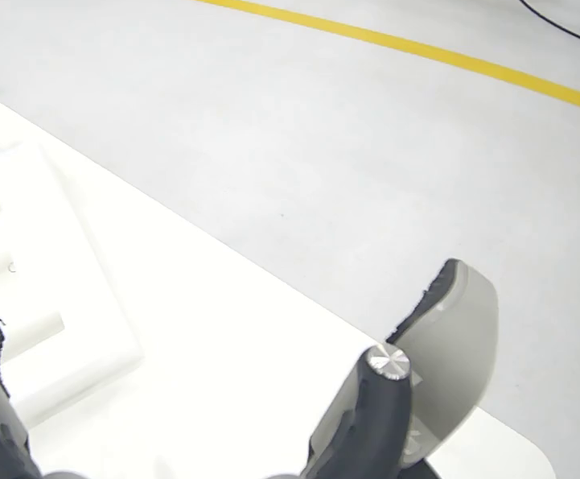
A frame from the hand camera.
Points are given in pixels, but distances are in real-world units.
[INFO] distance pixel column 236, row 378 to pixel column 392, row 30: 186cm.
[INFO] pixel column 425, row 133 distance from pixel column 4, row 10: 240cm.
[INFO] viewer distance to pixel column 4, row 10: 193cm.
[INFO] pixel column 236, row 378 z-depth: 32cm.
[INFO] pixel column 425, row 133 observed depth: 142cm.
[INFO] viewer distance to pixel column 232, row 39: 174cm.
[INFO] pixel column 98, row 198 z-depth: 41cm.
